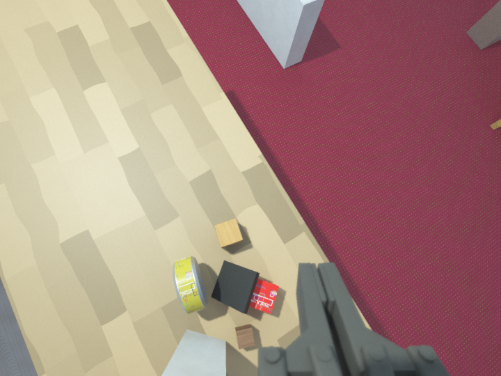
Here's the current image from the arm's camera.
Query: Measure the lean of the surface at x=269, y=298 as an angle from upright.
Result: Approx. 90 degrees.
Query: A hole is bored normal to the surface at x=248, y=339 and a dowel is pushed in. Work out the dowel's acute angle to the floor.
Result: Approx. 90 degrees.
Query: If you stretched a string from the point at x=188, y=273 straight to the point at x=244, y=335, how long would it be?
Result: Approx. 14.5 cm.
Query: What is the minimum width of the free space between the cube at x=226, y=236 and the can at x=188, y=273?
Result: Approx. 4.7 cm.
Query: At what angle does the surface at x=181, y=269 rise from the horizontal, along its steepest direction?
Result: Approx. 40 degrees.
